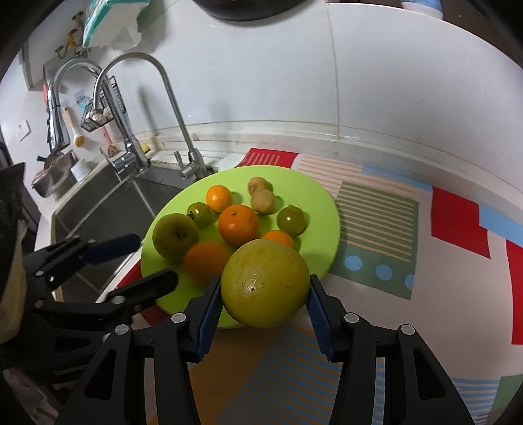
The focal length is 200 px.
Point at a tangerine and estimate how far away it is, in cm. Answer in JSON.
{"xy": [238, 225], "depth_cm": 18.1}
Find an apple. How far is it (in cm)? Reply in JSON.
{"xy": [176, 235], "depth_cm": 17.2}
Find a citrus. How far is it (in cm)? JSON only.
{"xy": [265, 283], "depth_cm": 8.9}
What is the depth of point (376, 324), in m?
0.13
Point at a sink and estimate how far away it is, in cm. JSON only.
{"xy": [98, 212], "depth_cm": 38.1}
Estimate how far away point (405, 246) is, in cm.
16.7
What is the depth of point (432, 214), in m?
0.18
